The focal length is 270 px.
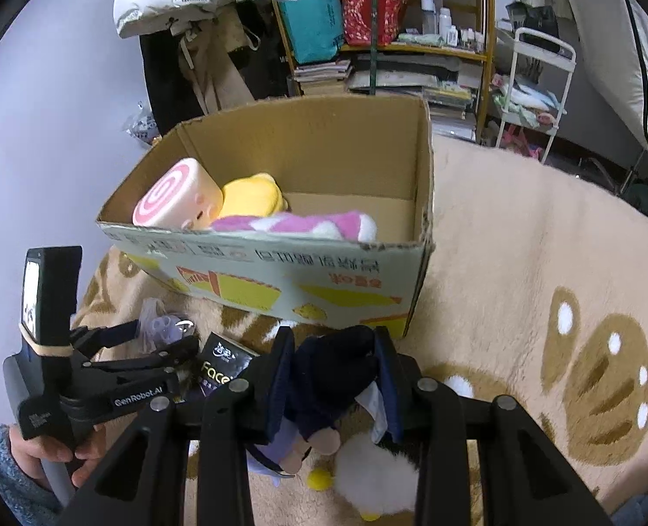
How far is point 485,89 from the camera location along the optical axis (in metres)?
0.637

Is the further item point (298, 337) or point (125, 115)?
point (125, 115)

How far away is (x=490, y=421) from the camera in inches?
2.31

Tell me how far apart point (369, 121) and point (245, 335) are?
7.96 inches

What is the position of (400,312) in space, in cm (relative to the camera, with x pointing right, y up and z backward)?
(4.2, -2.7, -14.3)

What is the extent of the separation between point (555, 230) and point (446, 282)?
0.515 ft

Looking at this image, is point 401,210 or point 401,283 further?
point 401,210

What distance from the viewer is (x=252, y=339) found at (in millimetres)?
210

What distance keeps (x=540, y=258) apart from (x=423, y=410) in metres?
0.226

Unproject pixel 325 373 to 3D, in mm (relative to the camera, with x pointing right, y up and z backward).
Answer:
(0, -42, -97)

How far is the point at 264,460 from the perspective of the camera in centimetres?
8.5

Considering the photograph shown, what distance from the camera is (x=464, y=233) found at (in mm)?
228

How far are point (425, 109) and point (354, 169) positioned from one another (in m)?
0.097

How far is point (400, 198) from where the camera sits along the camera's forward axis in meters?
0.252

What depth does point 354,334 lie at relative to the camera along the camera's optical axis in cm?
10.9

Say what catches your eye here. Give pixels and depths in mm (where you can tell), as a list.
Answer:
- cardboard box (317,151): 231 mm
- pink-swirl cushion (177,199): 187 mm
- shelf (378,50)
- pink-and-white plush (299,225): 131 mm
- yellow plush (251,194): 231 mm
- white cart (535,90)

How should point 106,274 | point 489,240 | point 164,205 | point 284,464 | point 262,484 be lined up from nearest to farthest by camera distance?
point 284,464 < point 262,484 < point 164,205 < point 489,240 < point 106,274

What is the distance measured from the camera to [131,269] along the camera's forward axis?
304mm
